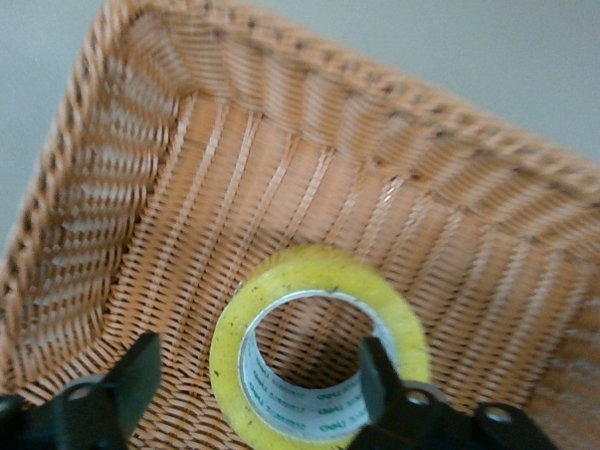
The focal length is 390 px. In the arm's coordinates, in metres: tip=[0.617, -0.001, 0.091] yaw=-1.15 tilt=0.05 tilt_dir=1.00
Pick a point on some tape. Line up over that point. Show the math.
Tape: pixel (272, 412)
Spot straight below the gripper: (272, 306)
Gap right in the image ≈ 0.000 m
Gap up in the image ≈ -0.048 m
Image right, in the arm's axes = (cos(yaw), sin(yaw)) = (cos(-1.15), sin(-1.15)) = (0.408, -0.913)
Image up, in the arm's axes = (-sin(yaw), cos(yaw)) = (0.913, 0.408)
Move = gap right × image right + gap up × image up = 0.000 × (0.408, -0.913) + (-0.048) × (0.913, 0.408) = (-0.044, -0.020) m
Target = tip + move = (0.617, -0.001) + (-0.044, -0.020) = (0.573, -0.021) m
Distance to move = √((-0.044)² + (-0.020)²) = 0.048 m
Already lined up (within 0.02 m)? 0.048 ≥ 0.02, so no
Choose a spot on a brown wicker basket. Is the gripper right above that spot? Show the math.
Brown wicker basket: pixel (220, 138)
Spot straight below the gripper: (272, 306)
Gap right in the image ≈ -0.030 m
Gap up in the image ≈ 0.107 m
Image right, in the arm's axes = (cos(yaw), sin(yaw)) = (cos(-1.15), sin(-1.15)) = (0.408, -0.913)
Image up, in the arm's axes = (-sin(yaw), cos(yaw)) = (0.913, 0.408)
Move = gap right × image right + gap up × image up = -0.030 × (0.408, -0.913) + 0.107 × (0.913, 0.408) = (0.085, 0.071) m
Target = tip + move = (0.617, -0.001) + (0.085, 0.071) = (0.702, 0.070) m
Distance to move = √(0.085² + 0.071²) = 0.111 m
Lined up (within 0.02 m)? 0.111 ≥ 0.02, so no
